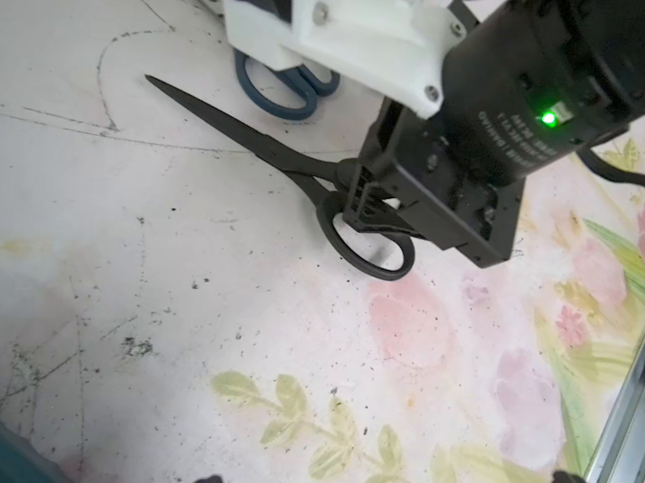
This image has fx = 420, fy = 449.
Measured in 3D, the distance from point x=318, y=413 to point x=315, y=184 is 5.1 in.
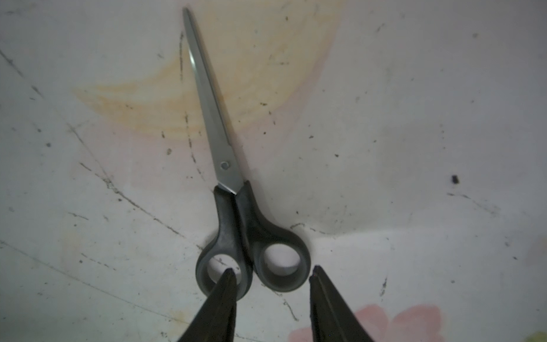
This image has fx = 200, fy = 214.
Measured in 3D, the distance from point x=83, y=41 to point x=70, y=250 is 4.3 in.
